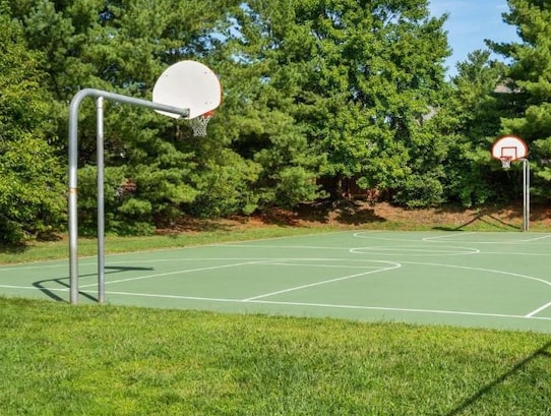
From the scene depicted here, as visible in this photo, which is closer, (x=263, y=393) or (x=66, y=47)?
(x=263, y=393)

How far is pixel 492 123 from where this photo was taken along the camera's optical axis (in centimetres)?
3100

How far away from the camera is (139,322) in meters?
6.79

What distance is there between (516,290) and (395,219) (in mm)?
21658

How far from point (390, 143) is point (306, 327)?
2410cm

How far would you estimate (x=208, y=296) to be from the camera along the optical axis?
979 cm

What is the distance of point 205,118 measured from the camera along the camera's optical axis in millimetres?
10621

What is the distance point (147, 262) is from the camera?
14.9 metres

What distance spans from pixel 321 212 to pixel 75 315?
25706 millimetres

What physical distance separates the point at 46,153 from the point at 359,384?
43.7 ft

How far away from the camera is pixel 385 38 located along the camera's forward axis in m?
30.9

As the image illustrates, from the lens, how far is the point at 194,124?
11.5 meters

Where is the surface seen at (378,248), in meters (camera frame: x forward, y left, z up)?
(18.79, -2.92, -1.15)

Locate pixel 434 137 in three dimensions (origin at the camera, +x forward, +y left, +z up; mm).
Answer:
(31463, -7548, 3328)

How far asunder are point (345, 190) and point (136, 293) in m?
25.5

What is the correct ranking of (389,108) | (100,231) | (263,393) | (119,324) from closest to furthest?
(263,393) → (119,324) → (100,231) → (389,108)

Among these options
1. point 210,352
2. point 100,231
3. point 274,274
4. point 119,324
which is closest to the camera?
point 210,352

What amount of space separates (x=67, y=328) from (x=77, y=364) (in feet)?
5.08

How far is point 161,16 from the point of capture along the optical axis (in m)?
21.2

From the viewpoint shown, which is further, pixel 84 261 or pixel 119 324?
pixel 84 261

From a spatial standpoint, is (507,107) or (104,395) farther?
(507,107)

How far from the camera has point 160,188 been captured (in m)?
22.0

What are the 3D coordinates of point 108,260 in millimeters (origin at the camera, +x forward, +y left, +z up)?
(15457, 3863, -1221)
